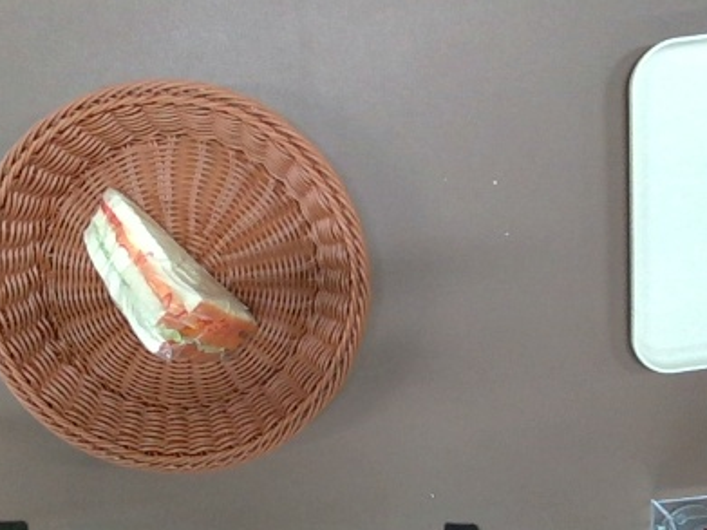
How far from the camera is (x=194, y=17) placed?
0.53 meters

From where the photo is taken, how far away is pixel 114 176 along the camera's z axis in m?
0.53

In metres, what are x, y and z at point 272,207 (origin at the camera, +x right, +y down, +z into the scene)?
(-0.064, -0.044, 0.544)

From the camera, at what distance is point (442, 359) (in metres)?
0.59

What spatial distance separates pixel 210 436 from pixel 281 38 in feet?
1.02

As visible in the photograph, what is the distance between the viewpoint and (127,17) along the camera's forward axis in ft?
1.71

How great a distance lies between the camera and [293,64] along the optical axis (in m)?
0.54

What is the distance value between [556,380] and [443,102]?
9.89 inches

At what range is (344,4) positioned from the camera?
0.54 meters

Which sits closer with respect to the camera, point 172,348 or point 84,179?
point 172,348

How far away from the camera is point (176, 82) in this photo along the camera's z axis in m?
0.48

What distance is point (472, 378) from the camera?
1.968 feet

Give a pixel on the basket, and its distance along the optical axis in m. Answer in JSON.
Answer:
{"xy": [37, 337], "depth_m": 0.531}

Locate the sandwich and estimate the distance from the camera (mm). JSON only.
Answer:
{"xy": [161, 279], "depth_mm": 449}

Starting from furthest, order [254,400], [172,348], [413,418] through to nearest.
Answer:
[413,418] → [254,400] → [172,348]

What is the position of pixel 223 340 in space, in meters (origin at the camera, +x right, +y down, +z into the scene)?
(-0.092, 0.054, 0.488)

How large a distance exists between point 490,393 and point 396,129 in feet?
0.77

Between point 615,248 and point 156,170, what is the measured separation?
0.37 meters

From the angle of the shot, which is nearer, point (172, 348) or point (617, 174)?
point (172, 348)
